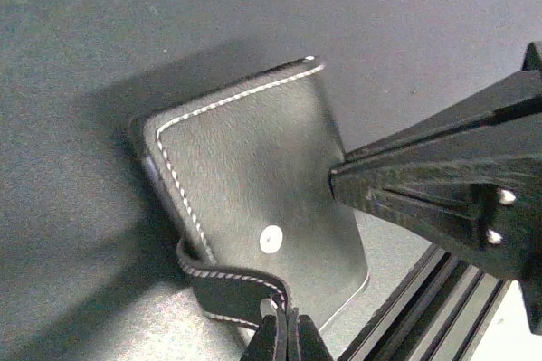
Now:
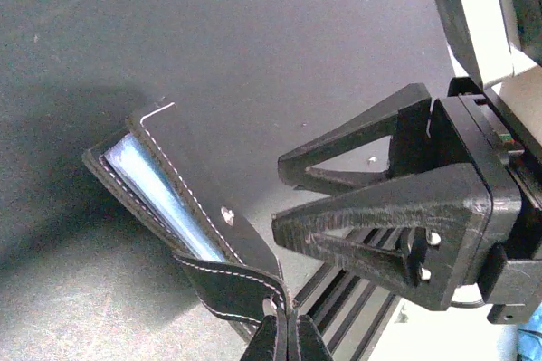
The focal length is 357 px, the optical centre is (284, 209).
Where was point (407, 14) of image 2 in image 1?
out of view
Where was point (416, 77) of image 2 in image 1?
[539, 33]
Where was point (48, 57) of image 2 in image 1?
[154, 7]
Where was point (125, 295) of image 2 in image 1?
hidden
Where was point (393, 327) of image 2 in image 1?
[494, 329]
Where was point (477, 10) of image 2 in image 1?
out of view
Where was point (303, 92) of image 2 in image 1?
[419, 52]
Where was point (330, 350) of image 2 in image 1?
[431, 352]
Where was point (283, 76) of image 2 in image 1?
[399, 32]
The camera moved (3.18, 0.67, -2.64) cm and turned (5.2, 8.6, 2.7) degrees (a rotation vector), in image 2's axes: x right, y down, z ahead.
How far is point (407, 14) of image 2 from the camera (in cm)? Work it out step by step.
Same point in image 1: out of view, so can't triangulate
Depth by eye ≈ 43.6 cm
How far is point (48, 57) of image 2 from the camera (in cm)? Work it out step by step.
Same point in image 1: (154, 7)
Lens distortion: small
With the camera's turn undone = (154, 7) rotated by (-5.2, -8.6, -2.7) degrees = (88, 43)
Parallax in x = 88 - 48 = 40 px
Pixels from centre = 88 - 284 = -196 px
Depth = (focal length × move right - pixels from centre × move ahead) / parallax = (357 × 3.18 - (-196) × (-2.64)) / 40 = (1135.26 - 517.44) / 40 = 617.82 / 40 = 15.4 cm
